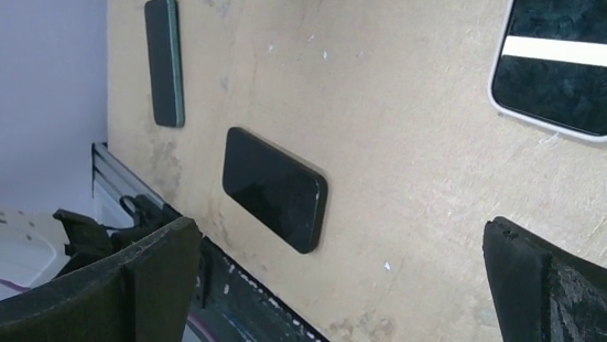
Q: In this image, is the black phone at pixel (271, 184) less than 20 centimeters from the tips of the fingers?
A: nope
